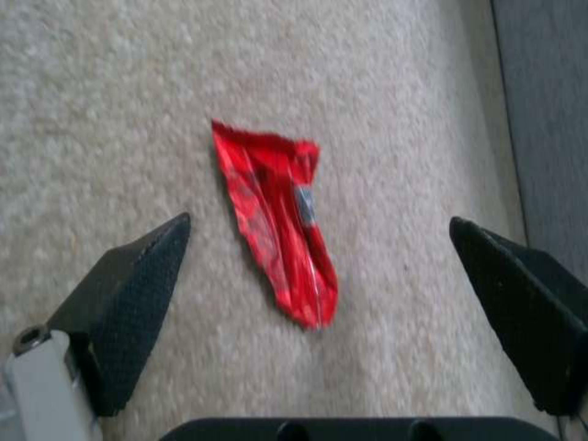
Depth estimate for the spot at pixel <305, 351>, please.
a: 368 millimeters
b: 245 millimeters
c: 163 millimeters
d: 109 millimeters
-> c
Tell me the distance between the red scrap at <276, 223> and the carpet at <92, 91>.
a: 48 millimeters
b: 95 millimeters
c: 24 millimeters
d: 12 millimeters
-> b
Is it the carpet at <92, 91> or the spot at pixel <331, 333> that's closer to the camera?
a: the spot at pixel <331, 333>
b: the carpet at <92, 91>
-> b
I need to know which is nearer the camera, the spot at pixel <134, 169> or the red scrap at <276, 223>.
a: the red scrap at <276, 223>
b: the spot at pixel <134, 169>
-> b
